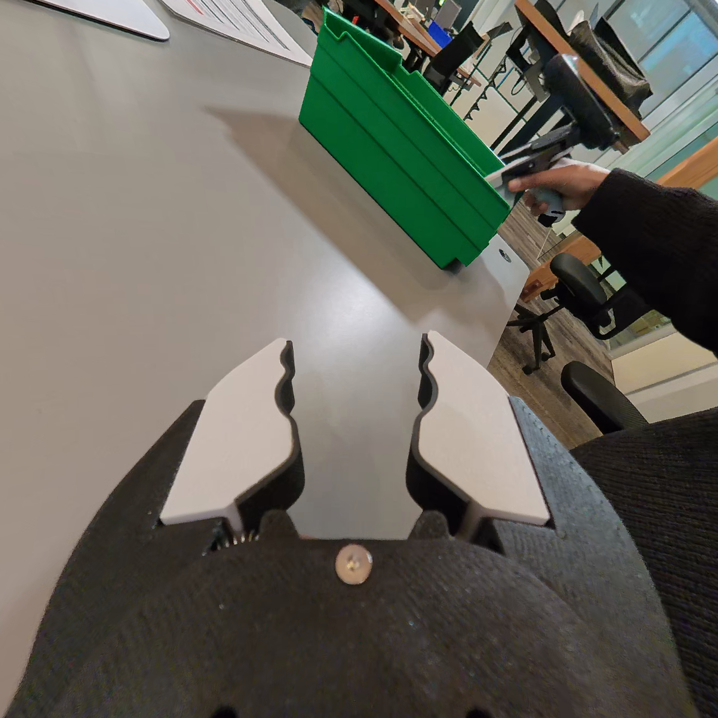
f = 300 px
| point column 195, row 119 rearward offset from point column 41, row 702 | 22.8 cm. |
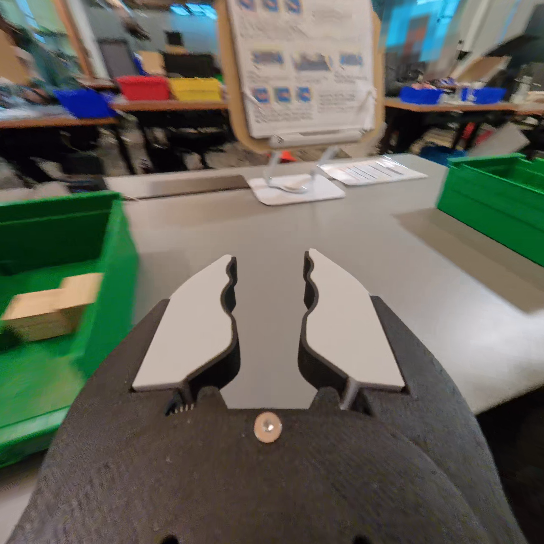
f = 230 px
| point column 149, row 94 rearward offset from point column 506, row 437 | 118.3 cm. |
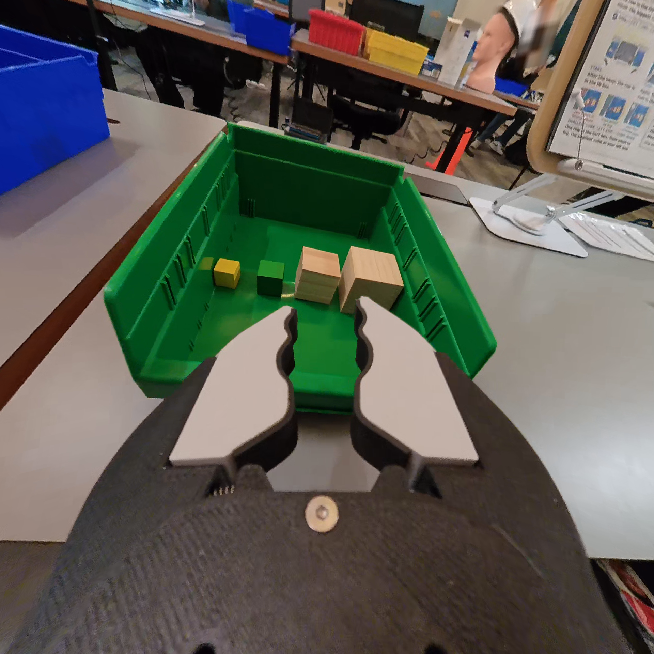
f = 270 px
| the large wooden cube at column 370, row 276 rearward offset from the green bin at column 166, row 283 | 9.0 cm. |
